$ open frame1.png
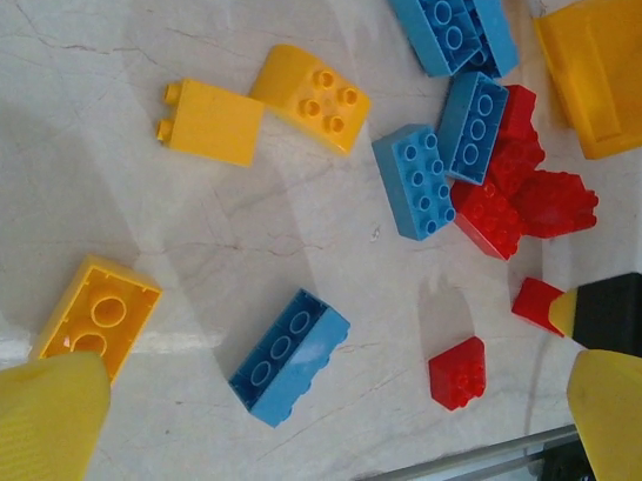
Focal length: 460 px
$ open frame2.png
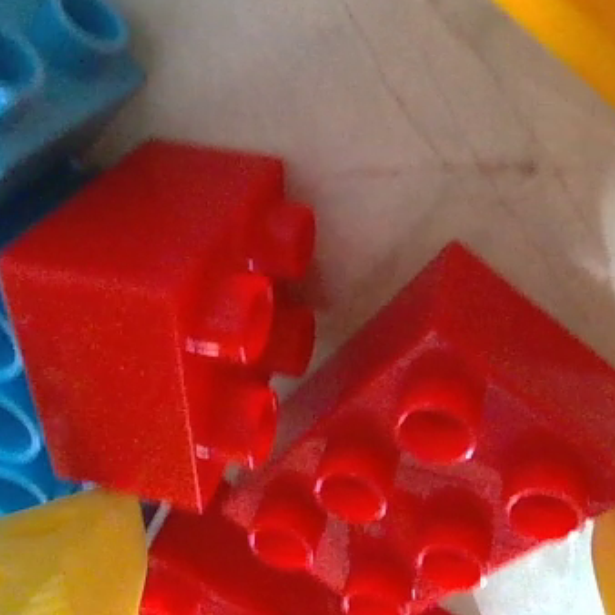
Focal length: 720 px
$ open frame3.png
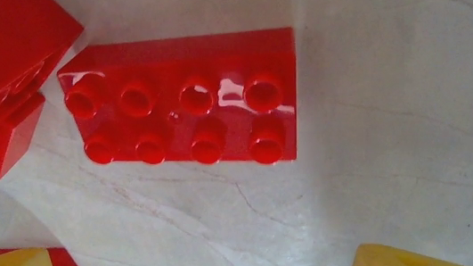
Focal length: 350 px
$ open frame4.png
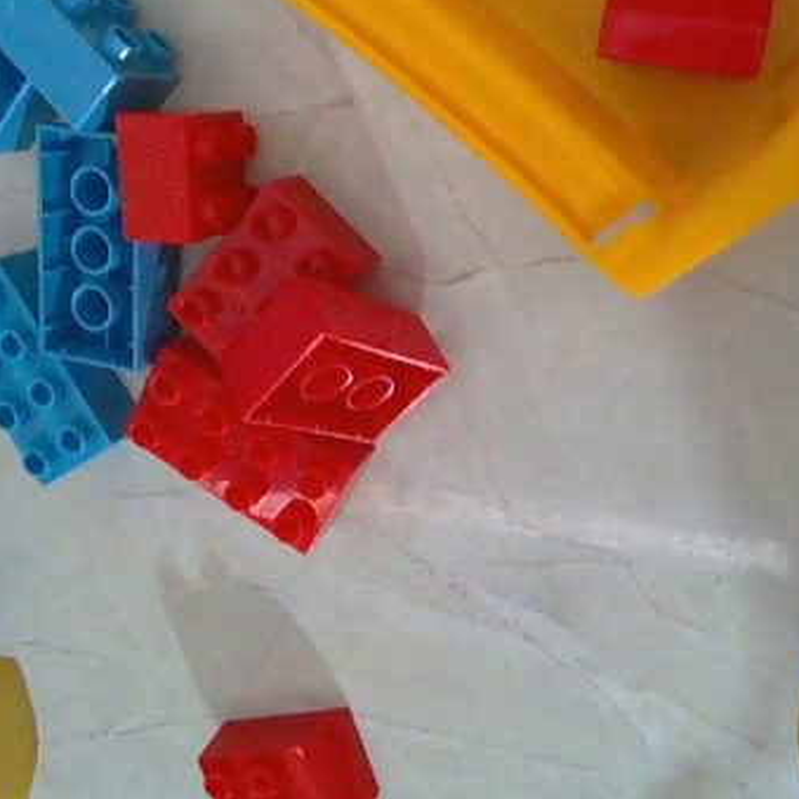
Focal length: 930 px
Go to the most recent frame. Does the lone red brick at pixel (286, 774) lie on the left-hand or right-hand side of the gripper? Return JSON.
{"value": "left"}

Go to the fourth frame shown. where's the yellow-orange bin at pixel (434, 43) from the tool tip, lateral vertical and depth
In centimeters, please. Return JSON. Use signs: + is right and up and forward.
{"right_cm": 0.5, "up_cm": 4.6, "forward_cm": 13.0}

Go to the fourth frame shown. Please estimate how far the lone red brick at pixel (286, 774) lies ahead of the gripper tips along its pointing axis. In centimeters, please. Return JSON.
{"value_cm": 12.7}

